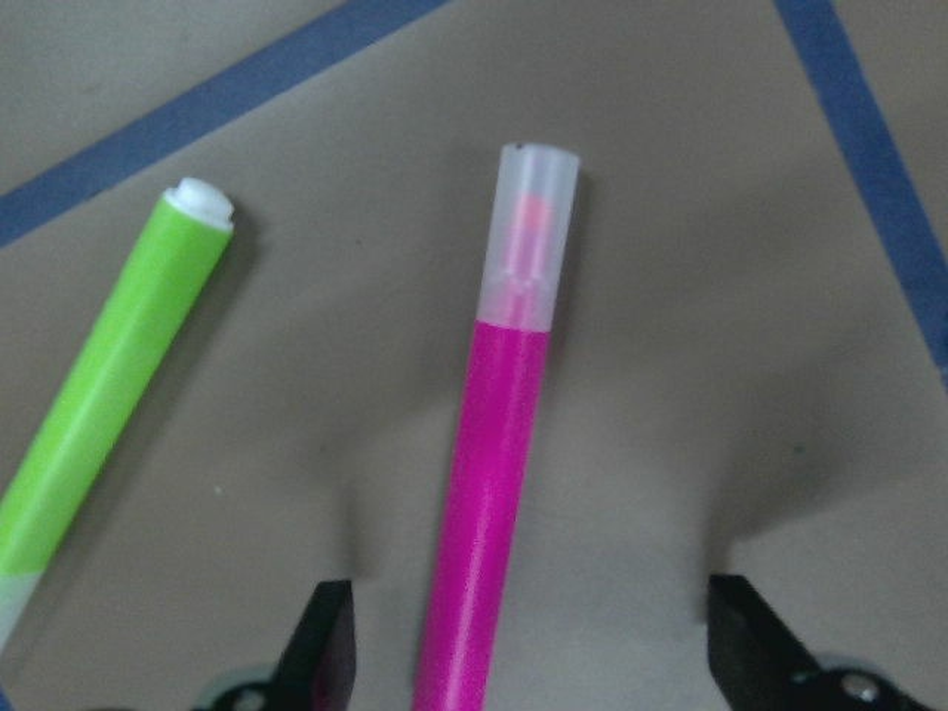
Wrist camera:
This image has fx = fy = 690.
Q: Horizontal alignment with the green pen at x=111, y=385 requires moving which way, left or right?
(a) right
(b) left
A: (b) left
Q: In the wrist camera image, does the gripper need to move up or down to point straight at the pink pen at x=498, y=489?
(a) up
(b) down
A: (a) up
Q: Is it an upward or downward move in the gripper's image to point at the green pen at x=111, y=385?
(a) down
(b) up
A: (b) up
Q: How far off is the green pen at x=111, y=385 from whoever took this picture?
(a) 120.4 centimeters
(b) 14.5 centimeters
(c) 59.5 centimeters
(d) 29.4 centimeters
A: (b) 14.5 centimeters
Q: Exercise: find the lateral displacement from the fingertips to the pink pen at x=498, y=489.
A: Left 0.7 centimeters
